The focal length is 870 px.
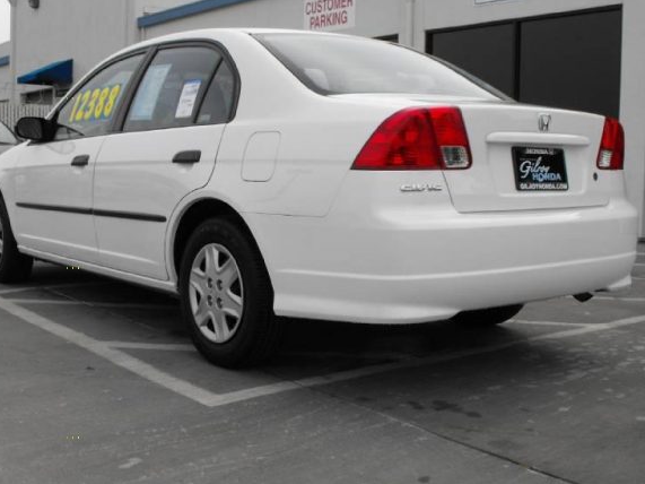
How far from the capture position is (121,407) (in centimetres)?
351

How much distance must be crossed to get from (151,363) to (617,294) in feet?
12.1

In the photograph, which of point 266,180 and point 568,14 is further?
point 568,14

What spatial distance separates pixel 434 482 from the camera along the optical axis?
2.80 meters

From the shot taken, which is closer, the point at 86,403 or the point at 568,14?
the point at 86,403

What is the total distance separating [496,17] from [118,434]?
9.87 m

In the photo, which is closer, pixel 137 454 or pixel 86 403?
pixel 137 454

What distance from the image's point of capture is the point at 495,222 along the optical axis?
356 cm

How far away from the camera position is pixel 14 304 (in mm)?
5597

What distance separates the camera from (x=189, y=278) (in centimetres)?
419

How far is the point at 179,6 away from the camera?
20.1 meters

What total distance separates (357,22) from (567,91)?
13.7ft

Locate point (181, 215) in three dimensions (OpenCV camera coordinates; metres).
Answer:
(-0.69, -0.13, 4.22)

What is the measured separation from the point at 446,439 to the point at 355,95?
1501 millimetres

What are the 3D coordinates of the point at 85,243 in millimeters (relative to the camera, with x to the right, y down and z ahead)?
(-1402, 10, 5079)

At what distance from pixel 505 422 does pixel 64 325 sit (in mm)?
2739

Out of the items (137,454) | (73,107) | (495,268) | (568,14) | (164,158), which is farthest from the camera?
(568,14)

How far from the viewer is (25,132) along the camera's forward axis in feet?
18.0

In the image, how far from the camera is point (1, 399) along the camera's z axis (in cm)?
358

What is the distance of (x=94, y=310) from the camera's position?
5469mm

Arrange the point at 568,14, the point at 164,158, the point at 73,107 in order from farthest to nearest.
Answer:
the point at 568,14 > the point at 73,107 > the point at 164,158

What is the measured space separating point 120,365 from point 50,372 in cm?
33

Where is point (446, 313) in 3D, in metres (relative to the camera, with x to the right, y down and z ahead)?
(0.49, 0.28, 3.45)
